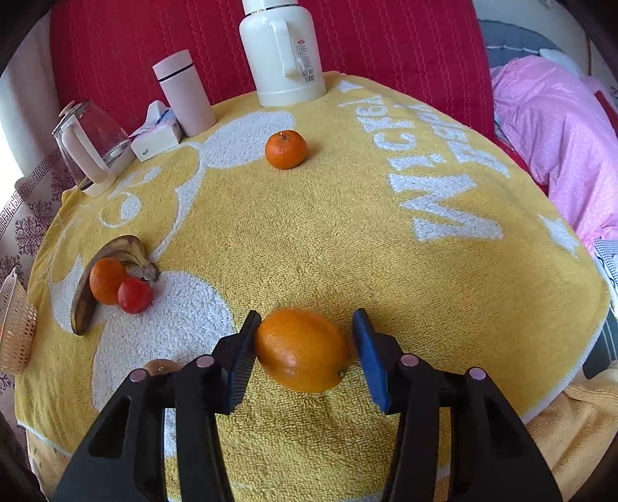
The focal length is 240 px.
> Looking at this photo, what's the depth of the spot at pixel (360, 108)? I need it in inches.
11.1
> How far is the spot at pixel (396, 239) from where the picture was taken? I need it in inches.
5.8
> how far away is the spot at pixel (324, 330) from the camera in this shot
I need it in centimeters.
9.6
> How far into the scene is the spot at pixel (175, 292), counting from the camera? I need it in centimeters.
15.7
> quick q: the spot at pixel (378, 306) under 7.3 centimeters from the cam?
No.
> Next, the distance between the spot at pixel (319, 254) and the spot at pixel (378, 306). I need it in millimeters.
51
